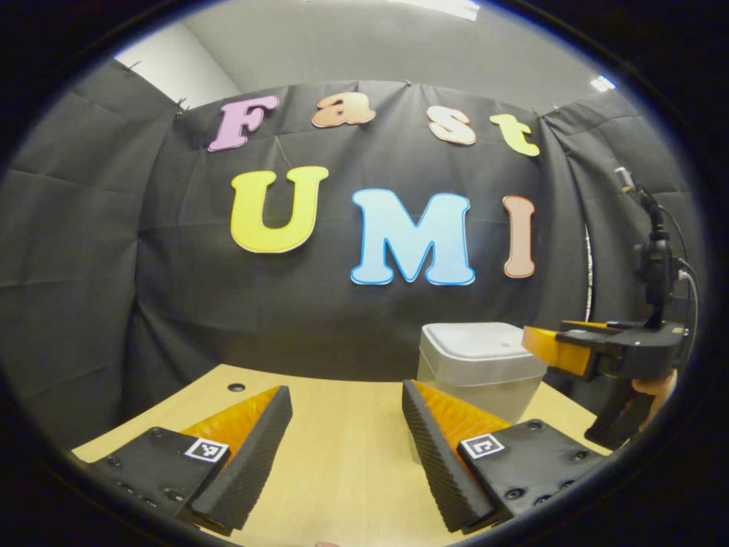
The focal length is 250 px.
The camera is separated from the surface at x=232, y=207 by 729 millimetres.
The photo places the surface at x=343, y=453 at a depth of 387 millimetres.
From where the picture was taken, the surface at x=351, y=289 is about 760 millimetres away.
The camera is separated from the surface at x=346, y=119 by 742 millimetres.
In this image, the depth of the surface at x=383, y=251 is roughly 740 millimetres.
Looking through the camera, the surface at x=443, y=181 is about 751 millimetres away.
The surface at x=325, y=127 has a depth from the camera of 742 millimetres.
